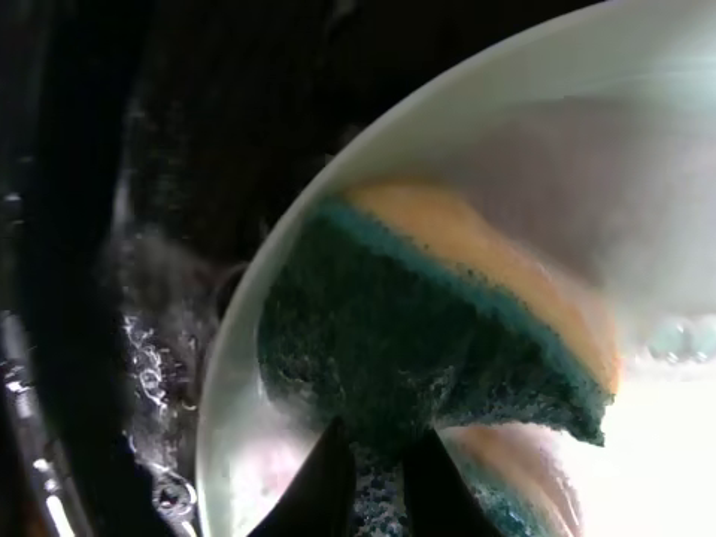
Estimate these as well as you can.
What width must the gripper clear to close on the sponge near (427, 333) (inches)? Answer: Looks like 1.8 inches.
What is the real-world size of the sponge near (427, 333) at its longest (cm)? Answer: I'd put the sponge near (427, 333) at 7.2 centimetres.
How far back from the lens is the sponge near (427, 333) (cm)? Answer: Approximately 8.8 centimetres.
